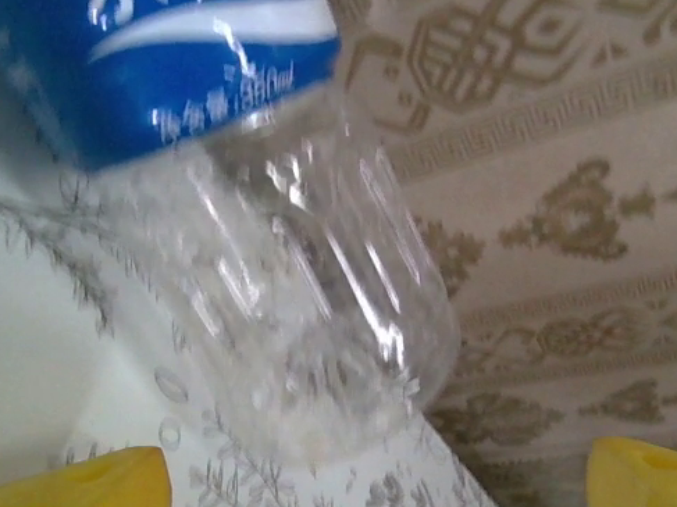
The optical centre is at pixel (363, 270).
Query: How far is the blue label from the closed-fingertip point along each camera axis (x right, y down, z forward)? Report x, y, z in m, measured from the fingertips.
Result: (-0.033, -0.066, -0.018)
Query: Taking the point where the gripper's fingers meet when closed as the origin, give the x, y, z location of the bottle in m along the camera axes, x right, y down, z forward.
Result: (-0.030, -0.064, -0.017)
